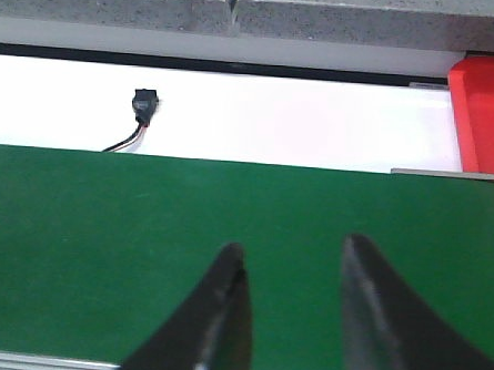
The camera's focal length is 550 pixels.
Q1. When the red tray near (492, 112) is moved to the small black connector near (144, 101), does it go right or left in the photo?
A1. left

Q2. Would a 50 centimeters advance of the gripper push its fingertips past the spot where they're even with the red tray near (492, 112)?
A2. yep

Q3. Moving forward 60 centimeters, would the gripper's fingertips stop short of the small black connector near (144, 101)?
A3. nope

